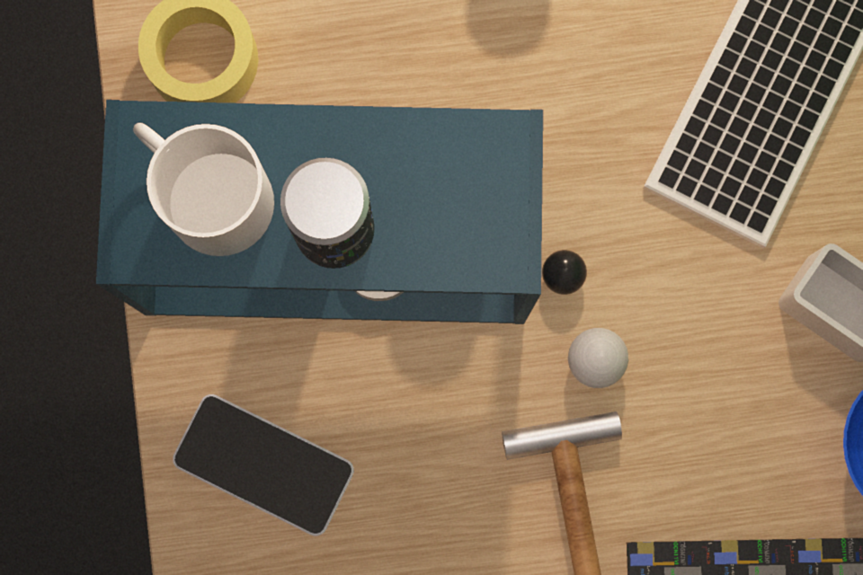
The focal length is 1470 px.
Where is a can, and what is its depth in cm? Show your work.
Pixel: (328, 212)
Edges: (287, 223), (369, 203)
Span in pixels = sqrt((369 - 287)^2 + (223 - 203)^2) = 84 px
Actual span: about 6.3 cm
Distance = focal length * actual span / span in pixels = 1470 * 6.3 / 84 = 110.2 cm
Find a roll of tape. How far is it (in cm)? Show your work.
Pixel: (185, 16)
Edges: (138, 51), (257, 51)
Span in pixels = 257 - 138 = 119 px
Actual span: about 11.3 cm
Distance = focal length * actual span / span in pixels = 1470 * 11.3 / 119 = 139.6 cm
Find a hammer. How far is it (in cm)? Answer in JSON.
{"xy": [569, 473], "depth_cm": 136.5}
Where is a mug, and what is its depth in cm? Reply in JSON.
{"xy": [209, 188], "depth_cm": 120.9}
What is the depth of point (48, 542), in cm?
216.1
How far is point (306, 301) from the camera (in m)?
1.40
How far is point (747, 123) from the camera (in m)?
1.42
